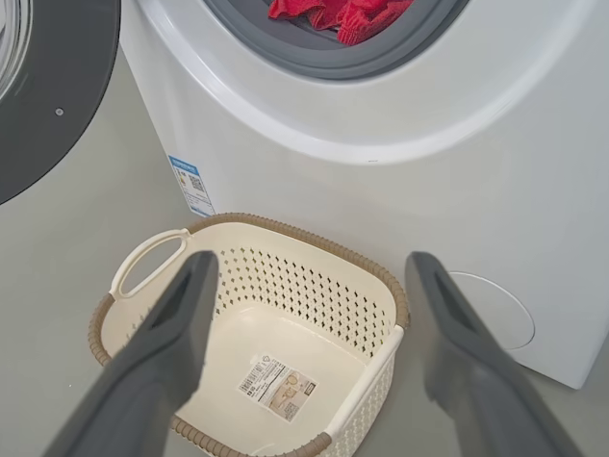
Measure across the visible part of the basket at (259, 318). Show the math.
Physical size ≈ 22.1 cm
Endpoints: (191, 442), (308, 233)
Size in pixels = √((308 - 191)² + (442 - 233)²) = 240 px
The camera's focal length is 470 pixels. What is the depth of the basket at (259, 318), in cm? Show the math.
Distance from the camera = focal length × physical size / size in pixels = 470 × 22.1 / 240 = 43.3 cm
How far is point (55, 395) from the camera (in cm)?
54.6
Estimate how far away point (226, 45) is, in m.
0.476
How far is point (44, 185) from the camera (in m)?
0.911
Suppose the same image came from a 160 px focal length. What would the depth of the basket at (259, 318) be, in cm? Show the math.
Distance from the camera = focal length × physical size / size in pixels = 160 × 22.1 / 240 = 14.7 cm
